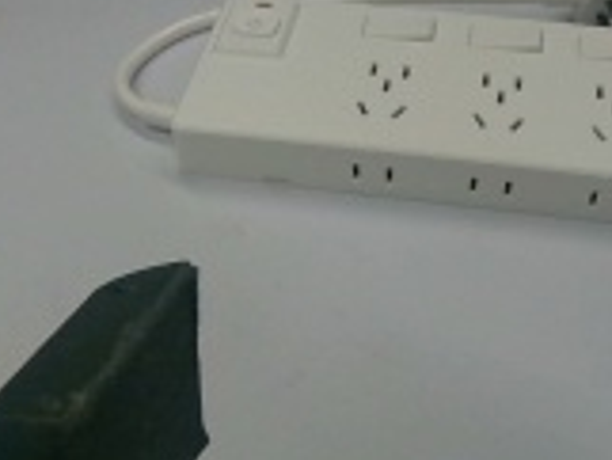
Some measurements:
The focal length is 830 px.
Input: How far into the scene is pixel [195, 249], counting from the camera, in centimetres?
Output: 30.6 centimetres.
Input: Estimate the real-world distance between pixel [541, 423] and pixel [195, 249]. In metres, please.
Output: 0.137 metres.
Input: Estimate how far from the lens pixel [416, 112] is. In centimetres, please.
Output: 30.8 centimetres.
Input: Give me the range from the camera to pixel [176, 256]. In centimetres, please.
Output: 30.4 centimetres.
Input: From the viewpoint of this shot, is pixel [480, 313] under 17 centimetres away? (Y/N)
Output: N.
